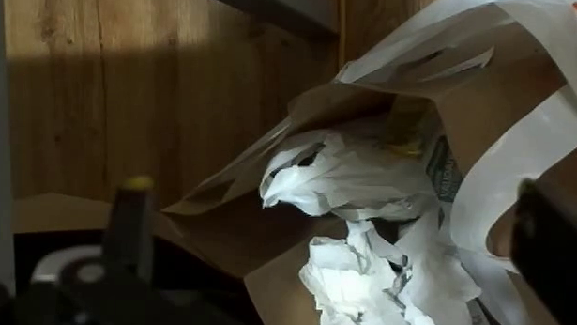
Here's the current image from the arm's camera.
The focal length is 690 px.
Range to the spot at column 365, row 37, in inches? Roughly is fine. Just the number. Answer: 36
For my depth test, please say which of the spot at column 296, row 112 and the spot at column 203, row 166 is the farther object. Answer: spot at column 203, row 166
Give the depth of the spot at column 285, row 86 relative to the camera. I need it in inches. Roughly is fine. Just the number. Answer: 37
